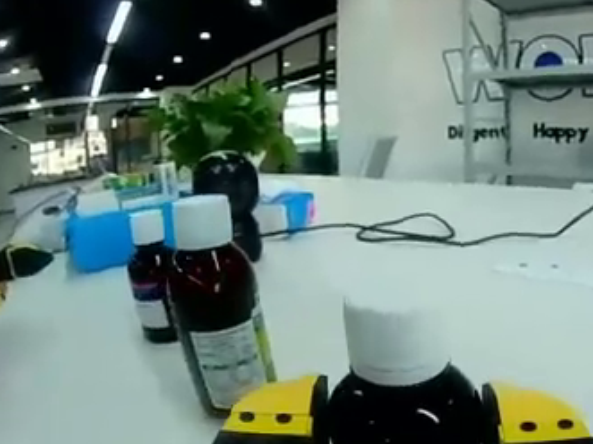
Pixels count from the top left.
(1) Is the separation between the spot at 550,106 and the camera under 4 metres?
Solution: yes
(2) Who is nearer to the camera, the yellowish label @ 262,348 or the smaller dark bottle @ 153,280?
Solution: the yellowish label
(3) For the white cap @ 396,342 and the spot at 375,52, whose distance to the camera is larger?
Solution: the spot at 375,52
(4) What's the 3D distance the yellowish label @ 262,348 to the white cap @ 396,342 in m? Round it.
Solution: approx. 0.1 metres
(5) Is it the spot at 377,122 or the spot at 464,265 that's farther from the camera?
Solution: the spot at 377,122
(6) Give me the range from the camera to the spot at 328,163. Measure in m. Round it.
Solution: approx. 4.7 metres
